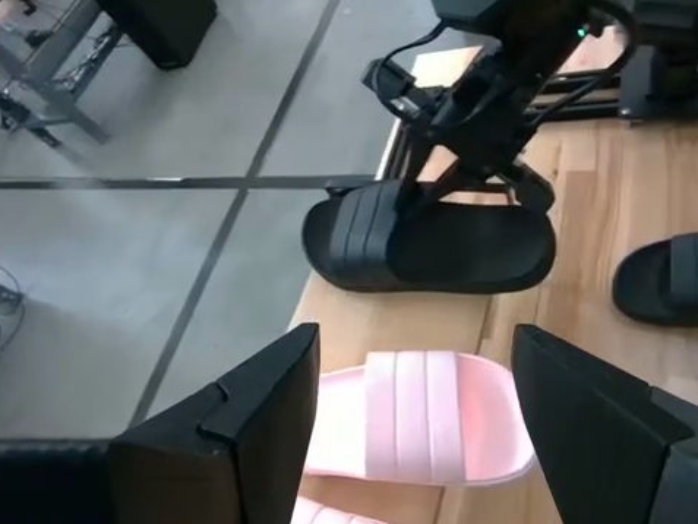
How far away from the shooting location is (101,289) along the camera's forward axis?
2460 millimetres

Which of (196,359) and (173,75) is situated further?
(173,75)

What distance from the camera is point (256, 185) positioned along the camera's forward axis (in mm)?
2331

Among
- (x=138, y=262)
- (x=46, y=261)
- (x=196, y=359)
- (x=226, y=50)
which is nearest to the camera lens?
(x=196, y=359)

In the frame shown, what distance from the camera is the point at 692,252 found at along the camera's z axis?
0.45m

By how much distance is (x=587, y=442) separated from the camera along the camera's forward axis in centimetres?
7.4

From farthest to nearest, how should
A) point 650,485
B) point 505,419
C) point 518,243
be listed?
1. point 518,243
2. point 505,419
3. point 650,485

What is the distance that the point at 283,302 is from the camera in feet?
6.21

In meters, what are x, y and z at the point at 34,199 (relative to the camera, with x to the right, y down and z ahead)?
(-2.072, -0.411, 3.259)

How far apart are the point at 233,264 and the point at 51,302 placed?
116.8cm

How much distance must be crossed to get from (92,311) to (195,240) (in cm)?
62.4

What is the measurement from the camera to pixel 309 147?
2.30 metres

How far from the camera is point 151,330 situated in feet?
7.06

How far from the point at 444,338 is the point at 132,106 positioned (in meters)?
3.40

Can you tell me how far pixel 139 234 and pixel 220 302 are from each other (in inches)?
31.79

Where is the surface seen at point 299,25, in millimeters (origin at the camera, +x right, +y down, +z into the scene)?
(-302, -1456, 2944)

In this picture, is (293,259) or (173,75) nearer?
(293,259)

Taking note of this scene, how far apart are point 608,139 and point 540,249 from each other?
0.989ft

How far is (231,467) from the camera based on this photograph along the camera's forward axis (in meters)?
0.06

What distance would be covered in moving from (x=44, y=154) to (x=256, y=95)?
1853 millimetres

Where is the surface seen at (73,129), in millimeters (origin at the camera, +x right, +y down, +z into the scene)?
(-1975, -955, 3541)

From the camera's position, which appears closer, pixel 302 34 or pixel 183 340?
pixel 183 340

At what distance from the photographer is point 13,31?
290.4 cm
